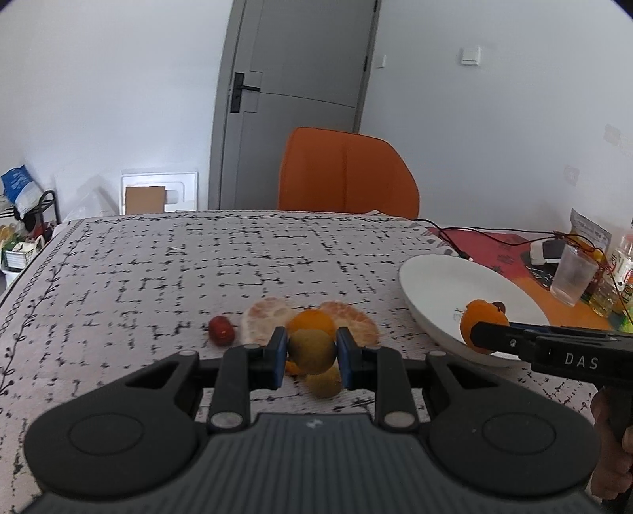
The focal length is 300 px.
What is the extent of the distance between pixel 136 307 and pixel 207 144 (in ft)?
4.89

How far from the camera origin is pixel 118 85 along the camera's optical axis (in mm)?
1111

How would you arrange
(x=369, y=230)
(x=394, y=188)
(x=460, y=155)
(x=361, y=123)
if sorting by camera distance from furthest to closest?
(x=361, y=123) → (x=460, y=155) → (x=394, y=188) → (x=369, y=230)

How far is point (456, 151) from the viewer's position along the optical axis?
103.8cm

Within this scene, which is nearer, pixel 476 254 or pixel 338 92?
pixel 476 254

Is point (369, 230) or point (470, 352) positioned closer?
point (470, 352)

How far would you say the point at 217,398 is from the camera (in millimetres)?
67

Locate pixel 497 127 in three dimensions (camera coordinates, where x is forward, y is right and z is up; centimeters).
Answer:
(82.6, 66.3, 49.4)

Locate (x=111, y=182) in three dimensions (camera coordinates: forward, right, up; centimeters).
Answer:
(136.2, -116.8, 46.8)

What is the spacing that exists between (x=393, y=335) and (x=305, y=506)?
0.852ft

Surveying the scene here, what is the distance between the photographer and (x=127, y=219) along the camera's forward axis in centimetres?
42.0

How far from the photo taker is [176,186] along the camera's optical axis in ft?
4.95

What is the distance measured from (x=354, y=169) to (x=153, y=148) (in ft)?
3.92

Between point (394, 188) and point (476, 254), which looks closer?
point (476, 254)

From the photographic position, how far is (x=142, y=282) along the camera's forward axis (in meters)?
0.28

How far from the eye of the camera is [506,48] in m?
0.68

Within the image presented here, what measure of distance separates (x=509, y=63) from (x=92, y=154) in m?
2.04

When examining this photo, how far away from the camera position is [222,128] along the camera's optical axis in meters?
1.46

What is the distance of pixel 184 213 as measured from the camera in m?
0.47

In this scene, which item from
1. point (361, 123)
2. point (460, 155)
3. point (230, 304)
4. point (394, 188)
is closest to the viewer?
point (230, 304)

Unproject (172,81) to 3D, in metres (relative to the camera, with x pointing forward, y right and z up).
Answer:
(1.229, -0.762, 0.983)

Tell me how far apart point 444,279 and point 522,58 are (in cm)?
96.4

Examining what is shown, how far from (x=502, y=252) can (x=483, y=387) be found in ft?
2.14
